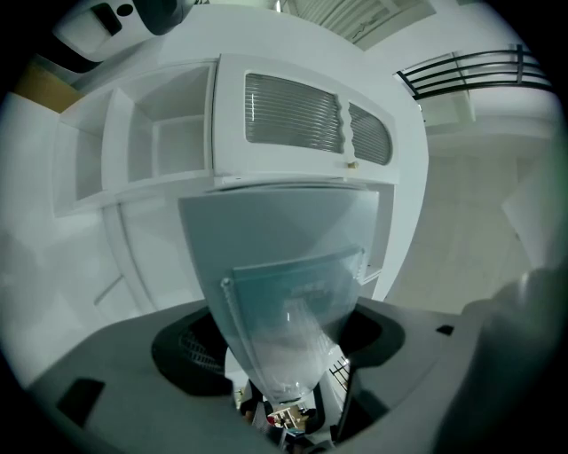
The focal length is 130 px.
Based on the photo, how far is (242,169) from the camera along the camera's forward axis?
235 millimetres

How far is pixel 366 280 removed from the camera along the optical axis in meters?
0.52

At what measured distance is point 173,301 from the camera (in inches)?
18.46

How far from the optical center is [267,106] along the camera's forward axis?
0.23 meters

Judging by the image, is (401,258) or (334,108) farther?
(401,258)

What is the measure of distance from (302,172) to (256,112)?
16.1cm

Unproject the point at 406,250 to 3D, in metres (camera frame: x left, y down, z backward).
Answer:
(-1.561, 0.281, -1.330)

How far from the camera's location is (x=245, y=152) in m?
0.23

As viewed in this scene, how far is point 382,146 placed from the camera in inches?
14.87

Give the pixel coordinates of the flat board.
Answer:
(285, 258)

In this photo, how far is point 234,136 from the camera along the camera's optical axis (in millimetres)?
214

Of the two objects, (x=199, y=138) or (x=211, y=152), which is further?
(x=199, y=138)

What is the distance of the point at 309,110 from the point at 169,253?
26.01 inches

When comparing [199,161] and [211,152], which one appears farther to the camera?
[199,161]

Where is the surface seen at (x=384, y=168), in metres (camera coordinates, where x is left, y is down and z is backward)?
(-0.366, -0.218, -0.393)

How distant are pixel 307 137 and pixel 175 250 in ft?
1.92

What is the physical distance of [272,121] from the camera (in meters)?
0.24

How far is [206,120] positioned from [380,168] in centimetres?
51.9
